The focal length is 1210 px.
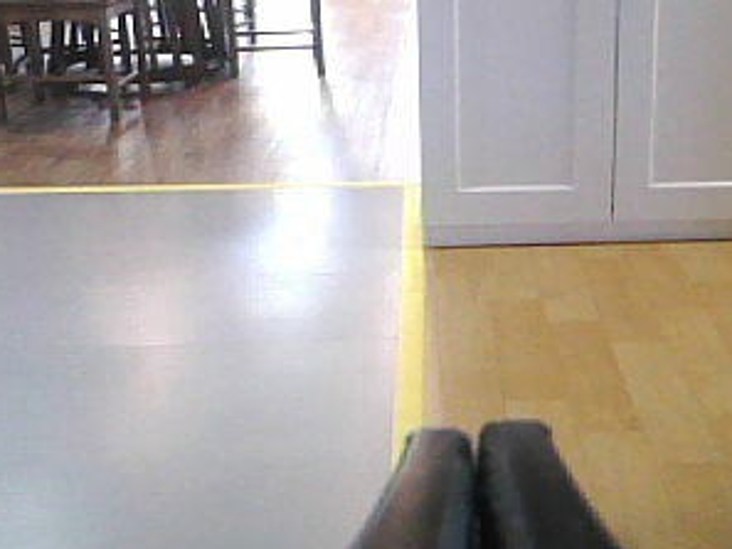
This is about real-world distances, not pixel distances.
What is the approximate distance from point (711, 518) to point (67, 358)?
123.6cm

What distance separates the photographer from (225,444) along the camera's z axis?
199.1 cm

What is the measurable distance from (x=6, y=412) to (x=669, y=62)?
4.916 ft

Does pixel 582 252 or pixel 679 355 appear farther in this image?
pixel 582 252

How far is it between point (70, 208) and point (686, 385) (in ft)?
5.766

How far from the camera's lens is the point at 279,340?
233.0 centimetres

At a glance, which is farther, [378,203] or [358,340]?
[378,203]

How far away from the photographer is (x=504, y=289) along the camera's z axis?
2504mm

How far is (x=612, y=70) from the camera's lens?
2554 millimetres

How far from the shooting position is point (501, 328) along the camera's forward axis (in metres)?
2.332

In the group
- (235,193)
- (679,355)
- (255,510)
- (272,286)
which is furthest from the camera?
(235,193)

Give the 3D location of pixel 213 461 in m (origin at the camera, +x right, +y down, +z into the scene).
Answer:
(-0.240, 0.297, 1.945)

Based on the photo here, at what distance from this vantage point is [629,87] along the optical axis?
2563mm

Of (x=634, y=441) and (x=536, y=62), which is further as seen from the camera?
(x=536, y=62)

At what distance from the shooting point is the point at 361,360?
222.2cm

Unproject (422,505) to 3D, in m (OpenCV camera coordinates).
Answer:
(0.005, 0.019, 0.099)

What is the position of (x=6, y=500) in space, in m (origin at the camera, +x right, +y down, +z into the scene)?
(-0.539, 0.341, 1.893)

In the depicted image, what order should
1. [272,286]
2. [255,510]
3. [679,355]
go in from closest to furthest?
[255,510], [679,355], [272,286]

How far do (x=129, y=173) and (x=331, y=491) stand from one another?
1853 millimetres

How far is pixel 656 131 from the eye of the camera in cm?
258.9

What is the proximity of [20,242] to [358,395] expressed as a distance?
1.208 metres

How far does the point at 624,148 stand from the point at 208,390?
1067mm

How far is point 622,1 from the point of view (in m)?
2.501
